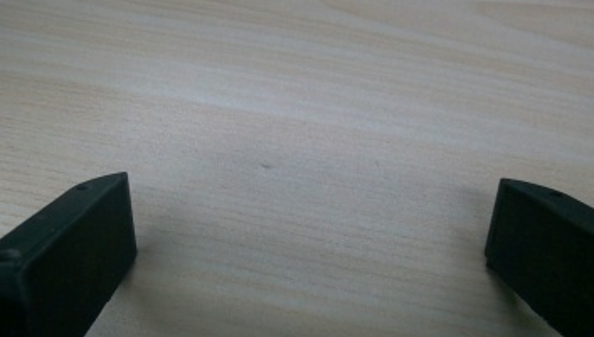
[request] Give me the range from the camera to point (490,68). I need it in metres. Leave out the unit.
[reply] 0.10
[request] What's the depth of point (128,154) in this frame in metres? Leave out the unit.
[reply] 0.08
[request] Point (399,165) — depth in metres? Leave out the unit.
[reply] 0.08
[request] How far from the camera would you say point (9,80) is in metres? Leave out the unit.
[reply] 0.09
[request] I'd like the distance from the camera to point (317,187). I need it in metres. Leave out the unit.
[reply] 0.08
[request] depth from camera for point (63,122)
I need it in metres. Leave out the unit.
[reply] 0.08
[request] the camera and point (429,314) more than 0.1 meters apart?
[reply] No
